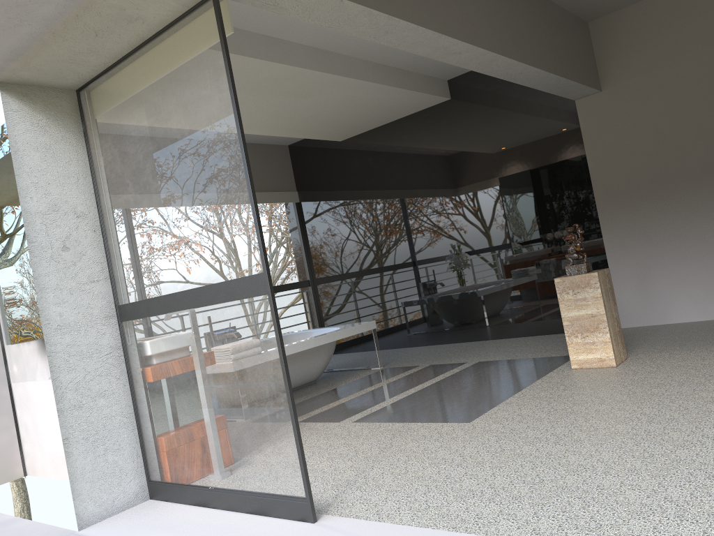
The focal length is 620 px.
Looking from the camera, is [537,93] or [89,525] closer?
[89,525]

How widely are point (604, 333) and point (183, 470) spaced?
10.9 feet

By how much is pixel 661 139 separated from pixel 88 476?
17.7 feet

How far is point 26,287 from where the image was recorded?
3.81 meters

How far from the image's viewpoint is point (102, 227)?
344cm

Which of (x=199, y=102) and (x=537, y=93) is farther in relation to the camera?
(x=537, y=93)

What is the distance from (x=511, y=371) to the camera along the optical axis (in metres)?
5.02

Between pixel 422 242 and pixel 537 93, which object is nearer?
pixel 537 93

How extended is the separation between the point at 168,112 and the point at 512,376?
327 centimetres

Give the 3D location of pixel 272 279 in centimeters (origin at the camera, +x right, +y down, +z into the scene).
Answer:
(-305, 64, 2246)

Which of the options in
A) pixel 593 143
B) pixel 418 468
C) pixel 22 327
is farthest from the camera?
pixel 593 143

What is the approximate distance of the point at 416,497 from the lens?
268 cm

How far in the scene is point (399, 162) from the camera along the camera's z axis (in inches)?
298

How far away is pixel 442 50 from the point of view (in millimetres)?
3973

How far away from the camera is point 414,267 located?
7.59 metres

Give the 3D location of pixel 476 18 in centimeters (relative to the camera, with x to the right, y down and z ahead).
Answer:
(79, -161, 409)

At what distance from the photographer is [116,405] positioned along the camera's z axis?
3353 millimetres

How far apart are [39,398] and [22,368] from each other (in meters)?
0.29

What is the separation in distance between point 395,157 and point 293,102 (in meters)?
1.91

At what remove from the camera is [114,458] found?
3.29 metres

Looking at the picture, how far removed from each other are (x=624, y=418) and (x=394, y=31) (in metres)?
2.45

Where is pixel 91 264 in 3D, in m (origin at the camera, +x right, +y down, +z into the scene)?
(-1.45, 0.02, 3.37)

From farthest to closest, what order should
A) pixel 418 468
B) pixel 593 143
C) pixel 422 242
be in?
1. pixel 422 242
2. pixel 593 143
3. pixel 418 468
